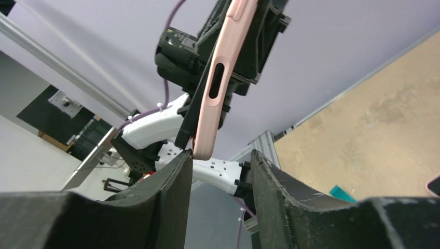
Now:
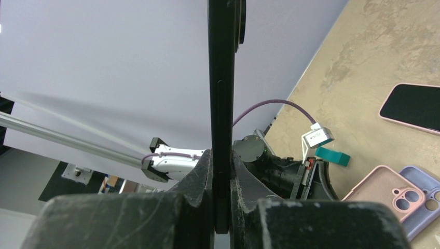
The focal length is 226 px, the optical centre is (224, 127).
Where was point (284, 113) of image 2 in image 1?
[305, 127]
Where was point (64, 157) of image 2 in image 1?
[55, 83]
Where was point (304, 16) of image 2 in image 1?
[372, 32]
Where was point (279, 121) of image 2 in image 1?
[297, 133]
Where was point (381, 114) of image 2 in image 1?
[428, 186]
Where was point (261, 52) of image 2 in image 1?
[309, 53]
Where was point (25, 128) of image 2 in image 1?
[19, 39]
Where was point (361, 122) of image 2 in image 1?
[398, 182]
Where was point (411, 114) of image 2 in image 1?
out of view
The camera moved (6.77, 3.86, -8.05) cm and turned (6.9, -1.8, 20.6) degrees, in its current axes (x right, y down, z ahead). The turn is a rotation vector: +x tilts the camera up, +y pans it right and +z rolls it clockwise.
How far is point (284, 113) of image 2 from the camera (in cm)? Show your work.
Match in image 1: (305, 127)
Lens distortion: small
With the camera's turn undone = (305, 127) rotated by (-6.9, 1.8, -20.6) degrees = (313, 124)
Disparity in x = 313 − 284 = 29 px
Pixels from centre = 313 − 224 = 89 px
Depth = (focal length × move right − pixels from centre × move ahead) ÷ disparity = (226 × 6.77 − 89 × (-8.05)) ÷ 29 = (1530.02 − (-716.45)) ÷ 29 = 2246.47 ÷ 29 = 77.5 cm
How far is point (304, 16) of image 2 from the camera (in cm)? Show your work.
Match in image 1: (372, 32)
Lens distortion: small
With the camera's turn undone = (372, 32) rotated by (-6.9, 1.8, -20.6) degrees = (337, 16)
Disparity in x = 337 − 304 = 33 px
Pixels from centre = 337 − 224 = 113 px
Depth = (focal length × move right − pixels from centre × move ahead) ÷ disparity = (226 × 6.77 − 113 × (-8.05)) ÷ 33 = (1530.02 − (-909.65)) ÷ 33 = 2439.67 ÷ 33 = 73.9 cm
